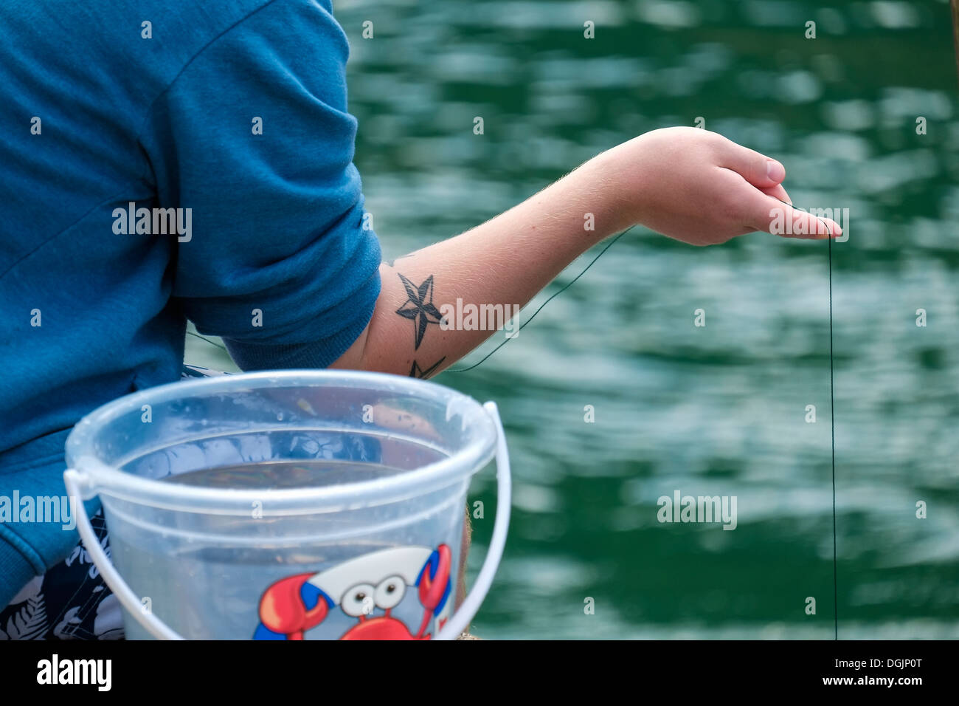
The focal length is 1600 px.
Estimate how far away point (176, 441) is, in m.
0.919
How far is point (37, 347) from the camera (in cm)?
89.3
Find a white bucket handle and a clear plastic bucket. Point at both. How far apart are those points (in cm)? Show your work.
White bucket handle: pixel (451, 625), depth ~ 84.1 cm
Clear plastic bucket: pixel (287, 505), depth ~ 77.2 cm
Offset in the image plane ~ 10.4 cm
Depth offset = 84.1 - 77.2 = 6.9 cm
Straight-line distance = sqrt(offset in the image plane**2 + depth offset**2) = sqrt(10.4**2 + 6.9**2) = 12.5 cm
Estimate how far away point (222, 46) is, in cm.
90.5
